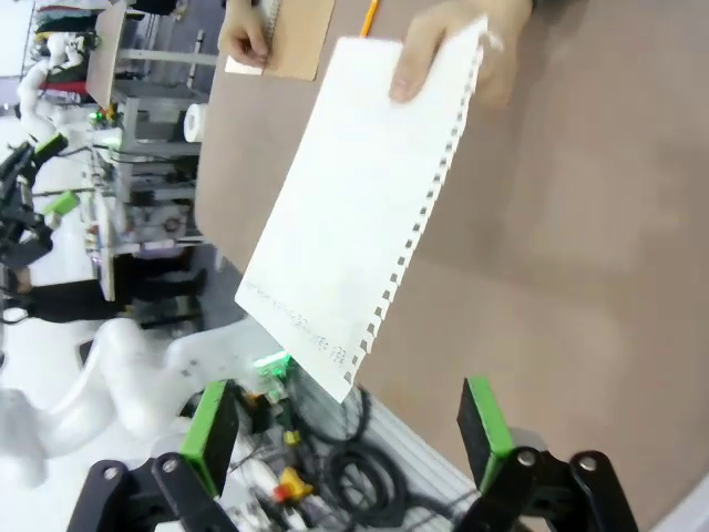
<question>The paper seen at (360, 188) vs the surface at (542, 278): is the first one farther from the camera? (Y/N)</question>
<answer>N</answer>
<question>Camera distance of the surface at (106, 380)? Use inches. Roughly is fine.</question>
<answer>26 inches</answer>
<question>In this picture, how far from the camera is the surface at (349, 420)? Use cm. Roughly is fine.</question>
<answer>77 centimetres</answer>
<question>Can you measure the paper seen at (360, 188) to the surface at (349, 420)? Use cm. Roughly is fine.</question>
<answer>63 centimetres</answer>
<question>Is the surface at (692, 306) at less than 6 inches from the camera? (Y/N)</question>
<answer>N</answer>
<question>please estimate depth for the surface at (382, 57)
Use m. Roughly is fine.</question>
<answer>0.24 metres</answer>
